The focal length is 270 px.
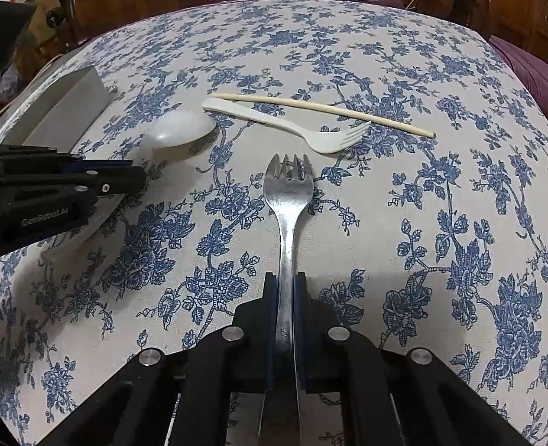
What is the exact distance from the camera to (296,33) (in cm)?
30.2

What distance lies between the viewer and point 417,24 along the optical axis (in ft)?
1.054

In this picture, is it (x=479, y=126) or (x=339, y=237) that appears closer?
(x=339, y=237)

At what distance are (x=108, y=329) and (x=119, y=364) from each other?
0.023 metres

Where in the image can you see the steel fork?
[288, 192]

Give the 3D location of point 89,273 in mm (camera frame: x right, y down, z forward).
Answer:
(-126, 35, 148)

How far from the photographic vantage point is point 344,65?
0.782 feet

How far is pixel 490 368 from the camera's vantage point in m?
0.090

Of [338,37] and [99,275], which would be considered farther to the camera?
[338,37]

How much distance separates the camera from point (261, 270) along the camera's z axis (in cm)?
13.7

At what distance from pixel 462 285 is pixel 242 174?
151 mm

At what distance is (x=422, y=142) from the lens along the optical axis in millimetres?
171

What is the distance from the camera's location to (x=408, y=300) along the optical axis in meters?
0.119

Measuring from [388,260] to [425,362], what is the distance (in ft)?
0.246

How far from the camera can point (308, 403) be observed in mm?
101

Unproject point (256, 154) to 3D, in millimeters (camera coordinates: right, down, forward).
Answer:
(-12, -47, 181)

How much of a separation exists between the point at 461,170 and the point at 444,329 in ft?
0.380

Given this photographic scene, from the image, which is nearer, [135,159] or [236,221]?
[236,221]
